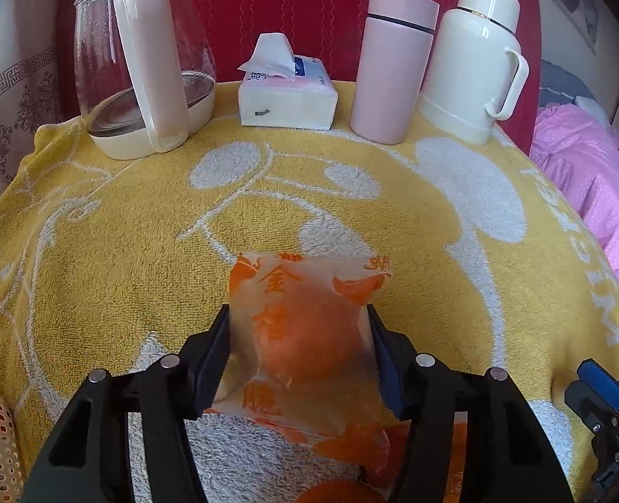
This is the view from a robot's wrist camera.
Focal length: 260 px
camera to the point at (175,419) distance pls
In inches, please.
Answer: roughly 2.0 in
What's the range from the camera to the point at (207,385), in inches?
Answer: roughly 2.9 in
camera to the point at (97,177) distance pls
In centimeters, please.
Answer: roughly 17.7 cm
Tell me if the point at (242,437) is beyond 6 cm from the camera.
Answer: yes
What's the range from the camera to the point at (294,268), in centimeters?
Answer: roughly 10.6 cm
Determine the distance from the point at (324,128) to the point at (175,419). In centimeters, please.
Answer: roughly 25.8 cm
